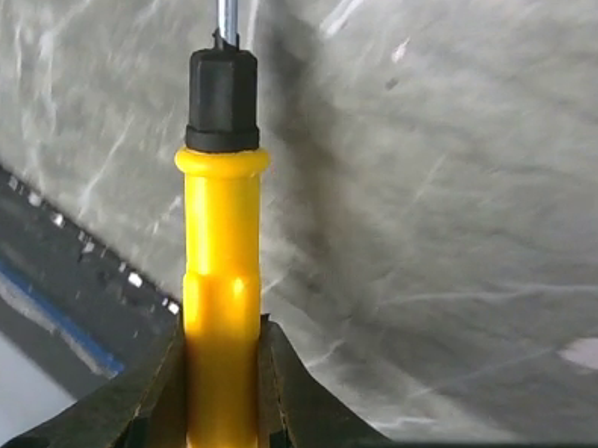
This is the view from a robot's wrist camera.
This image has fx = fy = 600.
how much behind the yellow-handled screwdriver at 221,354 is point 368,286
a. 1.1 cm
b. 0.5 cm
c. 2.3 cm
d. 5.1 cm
c

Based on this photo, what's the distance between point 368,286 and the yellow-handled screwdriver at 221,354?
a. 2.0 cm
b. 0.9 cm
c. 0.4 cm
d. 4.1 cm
d

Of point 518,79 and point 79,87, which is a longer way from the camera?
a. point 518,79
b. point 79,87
b

